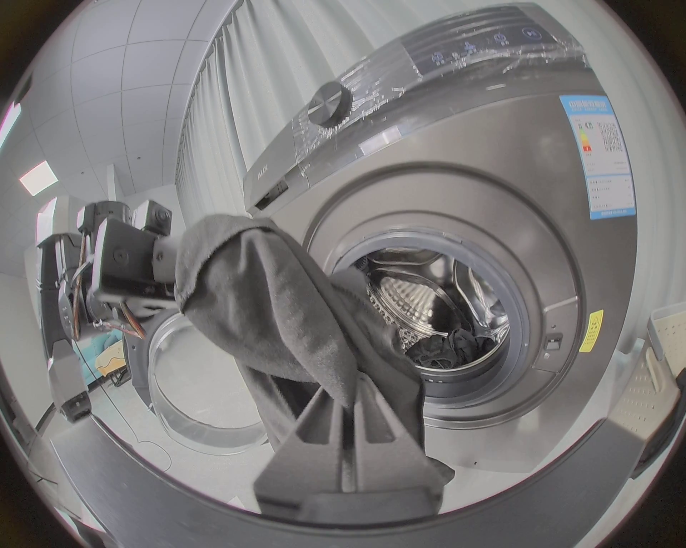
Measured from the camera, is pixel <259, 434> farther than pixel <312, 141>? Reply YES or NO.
YES
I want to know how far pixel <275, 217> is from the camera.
13.1 inches
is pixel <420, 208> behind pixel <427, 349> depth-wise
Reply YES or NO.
NO
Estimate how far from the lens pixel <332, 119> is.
6.9 inches
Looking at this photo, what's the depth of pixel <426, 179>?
6.7 inches
